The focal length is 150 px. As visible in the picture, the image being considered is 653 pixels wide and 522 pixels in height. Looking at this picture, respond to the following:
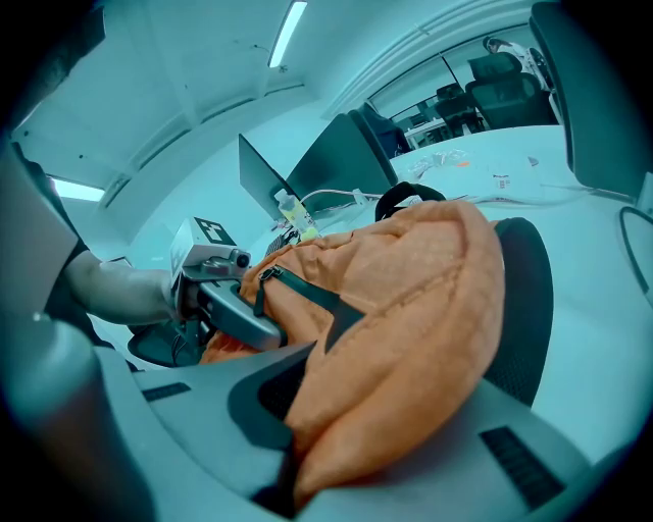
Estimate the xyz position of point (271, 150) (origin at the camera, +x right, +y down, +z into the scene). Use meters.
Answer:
(-1.052, -2.121, 2.379)

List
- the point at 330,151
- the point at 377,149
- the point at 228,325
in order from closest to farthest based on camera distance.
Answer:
the point at 228,325 < the point at 377,149 < the point at 330,151

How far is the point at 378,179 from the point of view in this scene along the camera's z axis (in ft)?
1.235

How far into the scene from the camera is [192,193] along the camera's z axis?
198.2 cm

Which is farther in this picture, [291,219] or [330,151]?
[291,219]

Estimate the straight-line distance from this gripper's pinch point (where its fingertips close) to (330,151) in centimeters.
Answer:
48.4

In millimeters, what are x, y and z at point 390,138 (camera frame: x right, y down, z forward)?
(385, -794, 768)

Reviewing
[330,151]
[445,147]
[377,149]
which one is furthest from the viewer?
[445,147]

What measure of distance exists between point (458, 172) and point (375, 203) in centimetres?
23.5

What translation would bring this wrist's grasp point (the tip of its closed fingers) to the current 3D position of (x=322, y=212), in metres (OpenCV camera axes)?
(-0.021, -0.307, 0.622)

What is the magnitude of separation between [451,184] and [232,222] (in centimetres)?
288.2

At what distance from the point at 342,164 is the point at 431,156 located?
291 mm

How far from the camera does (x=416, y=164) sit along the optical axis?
17.38 inches

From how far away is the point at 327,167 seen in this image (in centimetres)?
46.3

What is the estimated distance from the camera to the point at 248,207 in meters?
2.406

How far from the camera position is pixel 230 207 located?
228.3cm

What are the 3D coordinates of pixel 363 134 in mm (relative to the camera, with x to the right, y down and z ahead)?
(85, -317, 304)

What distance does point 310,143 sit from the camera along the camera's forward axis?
262.2 cm

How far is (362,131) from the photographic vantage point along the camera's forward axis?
0.991 feet

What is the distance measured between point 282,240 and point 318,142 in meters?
0.531

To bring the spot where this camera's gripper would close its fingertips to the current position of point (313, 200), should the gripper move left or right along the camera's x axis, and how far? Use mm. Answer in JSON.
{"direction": "left", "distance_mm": 66}

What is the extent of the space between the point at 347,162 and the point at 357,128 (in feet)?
0.348

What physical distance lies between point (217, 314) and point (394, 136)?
1.179m

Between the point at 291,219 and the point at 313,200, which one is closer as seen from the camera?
the point at 291,219

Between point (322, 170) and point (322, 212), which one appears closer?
point (322, 170)

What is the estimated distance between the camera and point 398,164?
2.064 ft
